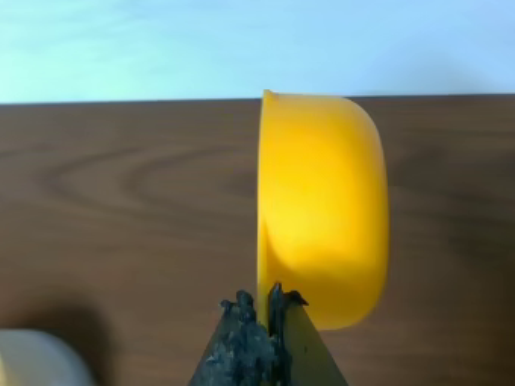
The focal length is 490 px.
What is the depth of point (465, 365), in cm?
31.1
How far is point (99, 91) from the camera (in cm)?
53.3
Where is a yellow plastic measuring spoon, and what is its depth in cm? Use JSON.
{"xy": [323, 193], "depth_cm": 10.1}
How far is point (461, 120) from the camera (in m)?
0.433
